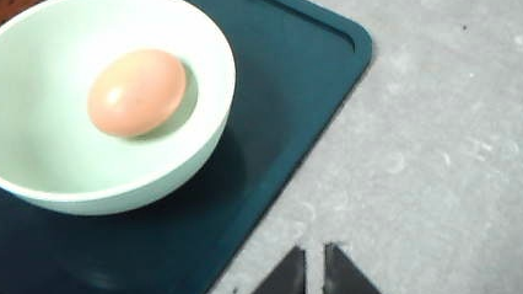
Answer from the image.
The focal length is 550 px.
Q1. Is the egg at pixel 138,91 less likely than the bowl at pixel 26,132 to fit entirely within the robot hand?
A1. No.

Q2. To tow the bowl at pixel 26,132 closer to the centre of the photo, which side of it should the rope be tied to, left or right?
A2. Right.

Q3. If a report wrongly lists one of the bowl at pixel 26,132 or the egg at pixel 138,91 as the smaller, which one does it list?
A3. The bowl.

